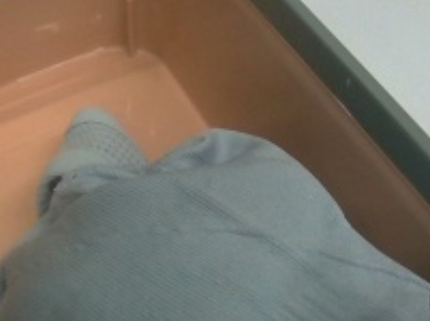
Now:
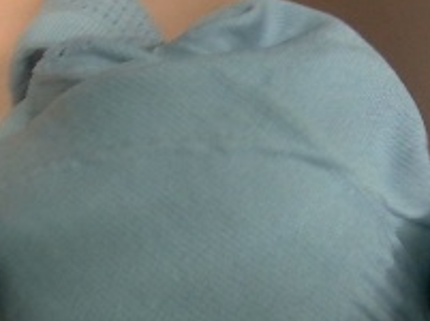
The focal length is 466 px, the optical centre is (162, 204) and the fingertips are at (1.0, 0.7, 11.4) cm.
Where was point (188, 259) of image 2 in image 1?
[154, 301]
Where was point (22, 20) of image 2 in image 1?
[45, 158]
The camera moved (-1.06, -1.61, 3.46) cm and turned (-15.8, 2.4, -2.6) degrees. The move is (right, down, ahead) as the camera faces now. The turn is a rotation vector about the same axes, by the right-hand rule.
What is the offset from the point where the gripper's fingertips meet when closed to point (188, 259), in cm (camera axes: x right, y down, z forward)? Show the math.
Same point in image 1: (154, 301)
Lens distortion: small
Without the rotation = (154, 301) rotated by (15.8, -2.4, 2.6) degrees = (133, 170)
Disparity in y = 170 − 259 = -89 px
Pixels from centre = 170 − 204 = -34 px
Depth = (focal length × move down − pixels from centre × move ahead) / disparity = (466 × (-1.61) − (-34) × 3.46) / (-89) = (-750.26 − (-117.64)) / (-89) = -632.62 / (-89) = 7.1 cm
Right of the camera = (x − centre x) × depth / focal length = (188 − 162) × 7.1 / 466 = 0.4 cm
Down from the camera = (y − centre y) × depth / focal length = (259 − 204) × 7.1 / 466 = 0.8 cm
From the fingertips = (right, down, depth) − fingertips = (0.4, 0.8, 7.1) − (1.0, 0.7, 11.4) = (-0.6, 0.1, -4.3) cm
Would the fingertips close on that exact spot? maybe
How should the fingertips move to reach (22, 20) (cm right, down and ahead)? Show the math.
Same point in image 1: (45, 158)
Lens distortion: small
Without the rotation = (45, 158) rotated by (15.8, -2.4, 2.6) degrees = (20, 13)
Disparity in y = 13 − 20 = -7 px, too small to triangulate
Depth by eye ≈ 16.4 cm
Right of the camera = (x − centre x) × depth / focal length = (22 − 162) × 16.4 / 466 = -4.9 cm
Down from the camera = (y − centre y) × depth / focal length = (20 − 204) × 16.4 / 466 = -6.5 cm
From the fingertips = (right, down, depth) − fingertips = (-4.9, -6.5, 16.4) − (1.0, 0.7, 11.4) = (-5.9, -7.2, 5.0) cm
Would the fingertips close on that exact spot? no
